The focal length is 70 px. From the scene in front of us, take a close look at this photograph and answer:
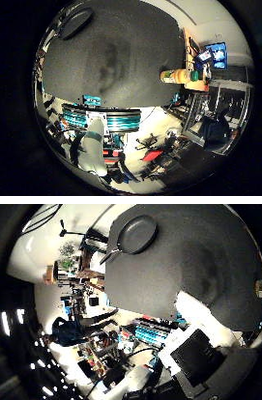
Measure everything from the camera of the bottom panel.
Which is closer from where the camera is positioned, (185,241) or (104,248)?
(185,241)

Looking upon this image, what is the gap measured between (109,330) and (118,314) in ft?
2.85

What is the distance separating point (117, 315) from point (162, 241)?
2.02 meters

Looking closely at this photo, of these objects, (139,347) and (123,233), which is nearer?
(123,233)

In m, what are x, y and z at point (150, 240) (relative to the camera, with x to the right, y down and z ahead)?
(0.082, -0.279, 0.266)

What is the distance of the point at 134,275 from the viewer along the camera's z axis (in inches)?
15.59

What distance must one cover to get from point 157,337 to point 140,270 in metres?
0.43

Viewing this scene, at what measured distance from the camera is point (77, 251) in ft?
2.93

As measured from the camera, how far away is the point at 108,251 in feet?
1.85

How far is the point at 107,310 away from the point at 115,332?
0.76m

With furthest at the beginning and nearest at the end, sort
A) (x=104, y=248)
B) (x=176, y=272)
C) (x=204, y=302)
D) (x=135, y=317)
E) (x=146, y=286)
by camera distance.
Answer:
(x=135, y=317) > (x=104, y=248) > (x=146, y=286) > (x=176, y=272) > (x=204, y=302)

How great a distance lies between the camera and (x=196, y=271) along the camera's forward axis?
0.20 metres

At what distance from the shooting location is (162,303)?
0.31 m

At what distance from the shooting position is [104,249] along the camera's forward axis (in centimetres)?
115.1

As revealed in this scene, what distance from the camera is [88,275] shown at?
1429 mm

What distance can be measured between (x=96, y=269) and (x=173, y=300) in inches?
41.95

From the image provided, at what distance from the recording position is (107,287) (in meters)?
0.59

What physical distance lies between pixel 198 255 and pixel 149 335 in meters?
0.52

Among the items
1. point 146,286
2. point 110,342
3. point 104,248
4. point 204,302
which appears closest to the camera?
point 204,302

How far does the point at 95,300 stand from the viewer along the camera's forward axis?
9.204ft

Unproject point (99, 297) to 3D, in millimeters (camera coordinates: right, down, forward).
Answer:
(-1254, -184, 2835)

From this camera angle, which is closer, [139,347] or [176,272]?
[176,272]

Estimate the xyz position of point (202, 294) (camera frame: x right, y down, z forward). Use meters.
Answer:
(0.257, -0.027, 0.197)
